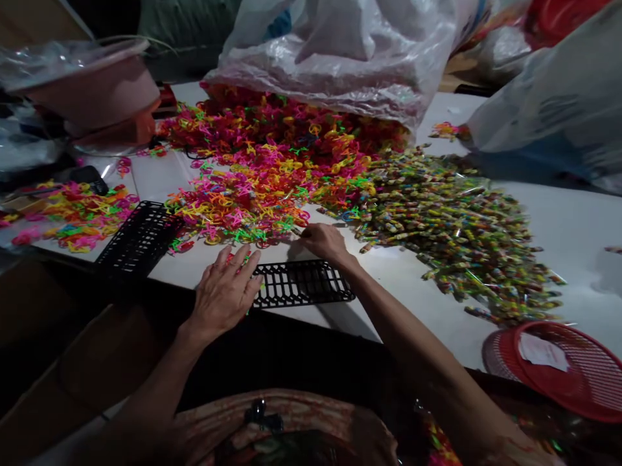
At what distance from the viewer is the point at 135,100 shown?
468mm

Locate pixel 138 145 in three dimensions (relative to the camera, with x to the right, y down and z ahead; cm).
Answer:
(-50.6, -34.3, 52.4)

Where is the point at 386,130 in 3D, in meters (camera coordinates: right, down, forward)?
(0.185, -0.347, 0.575)

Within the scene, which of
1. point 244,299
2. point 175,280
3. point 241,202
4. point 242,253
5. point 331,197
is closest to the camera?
point 244,299

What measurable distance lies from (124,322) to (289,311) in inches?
17.49

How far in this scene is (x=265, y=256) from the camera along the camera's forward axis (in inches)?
16.03

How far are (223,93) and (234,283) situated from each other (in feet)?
2.072

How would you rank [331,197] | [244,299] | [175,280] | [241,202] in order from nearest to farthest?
[244,299] → [175,280] → [241,202] → [331,197]

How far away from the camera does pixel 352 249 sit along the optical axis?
1.495 ft

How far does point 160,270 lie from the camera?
0.354 m

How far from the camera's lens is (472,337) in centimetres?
39.3

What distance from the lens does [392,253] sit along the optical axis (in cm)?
46.9

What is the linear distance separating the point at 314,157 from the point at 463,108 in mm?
676

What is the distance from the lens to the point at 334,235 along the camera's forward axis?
361mm

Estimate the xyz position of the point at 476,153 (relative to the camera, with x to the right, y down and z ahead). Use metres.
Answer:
(0.461, -0.301, 0.695)

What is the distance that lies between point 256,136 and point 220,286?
0.556 metres

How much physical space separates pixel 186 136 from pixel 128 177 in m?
0.228

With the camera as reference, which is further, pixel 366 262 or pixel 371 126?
pixel 371 126

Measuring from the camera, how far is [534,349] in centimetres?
39.0

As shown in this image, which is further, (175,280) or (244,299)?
(175,280)

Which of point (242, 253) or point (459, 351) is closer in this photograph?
point (242, 253)

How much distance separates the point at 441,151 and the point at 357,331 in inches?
27.51

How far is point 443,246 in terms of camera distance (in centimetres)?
45.4
